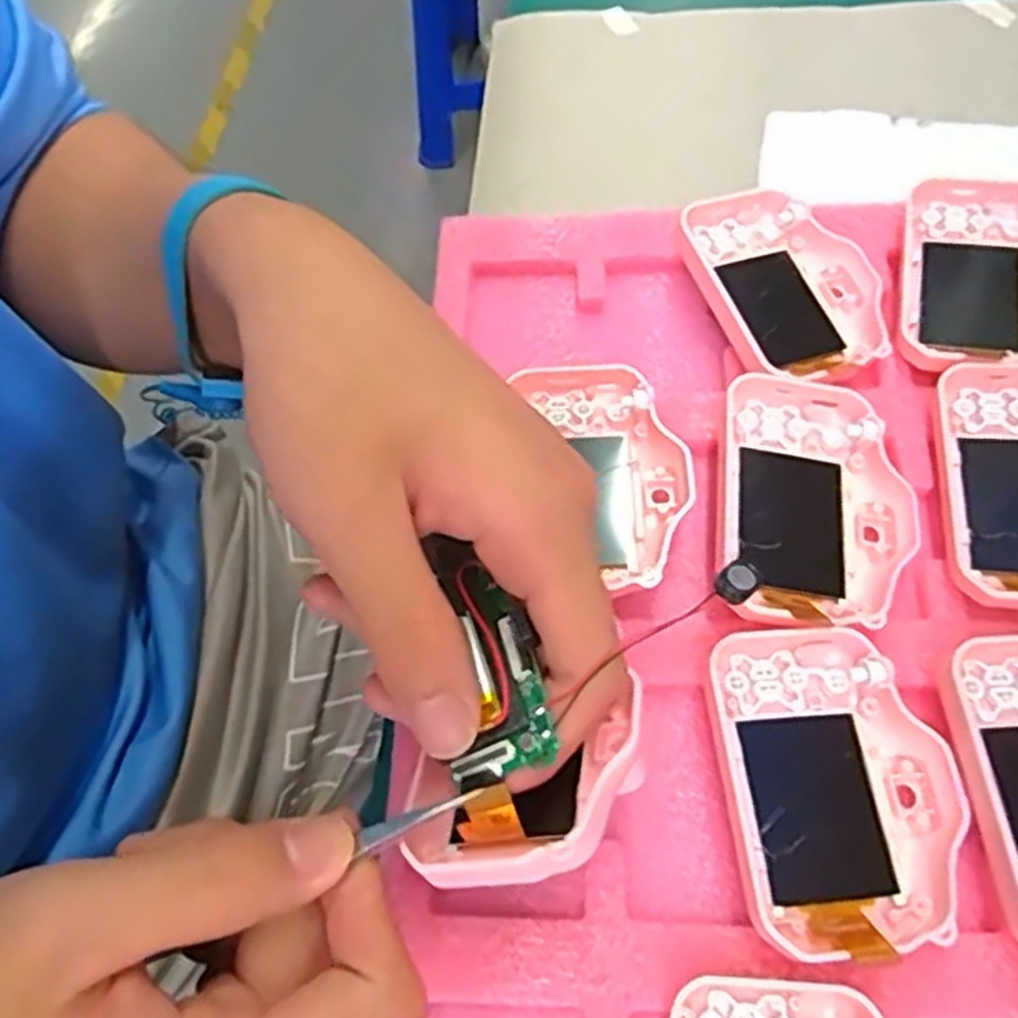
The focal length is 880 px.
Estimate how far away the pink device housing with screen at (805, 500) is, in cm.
27.8
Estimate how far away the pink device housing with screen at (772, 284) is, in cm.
32.1
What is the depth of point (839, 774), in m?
0.232
